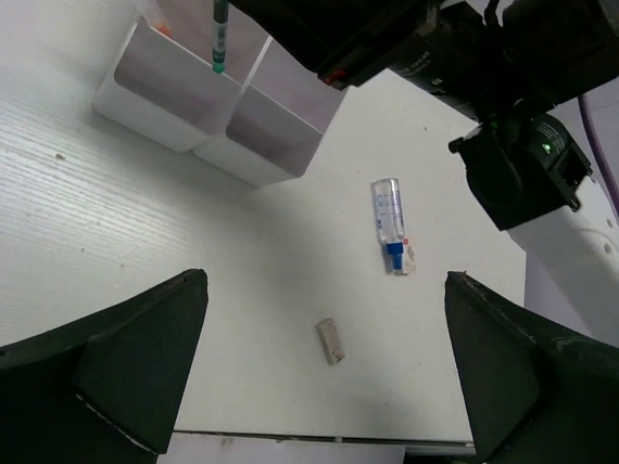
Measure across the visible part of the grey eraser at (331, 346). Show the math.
Actual size ≈ 5.6 cm
Edges: (323, 320), (337, 362)
Size in the image = √((337 - 323)² + (362 - 320)²) = 44 px
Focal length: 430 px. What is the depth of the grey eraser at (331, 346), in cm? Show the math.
Depth = focal length · actual size / size in the image = 430 · 5.6 / 44 = 54.7 cm
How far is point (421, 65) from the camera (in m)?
0.261
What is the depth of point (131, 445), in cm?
9.7
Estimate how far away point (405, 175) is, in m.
0.660
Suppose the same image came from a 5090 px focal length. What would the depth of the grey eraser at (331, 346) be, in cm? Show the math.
Depth = focal length · actual size / size in the image = 5090 · 5.6 / 44 = 647.8 cm
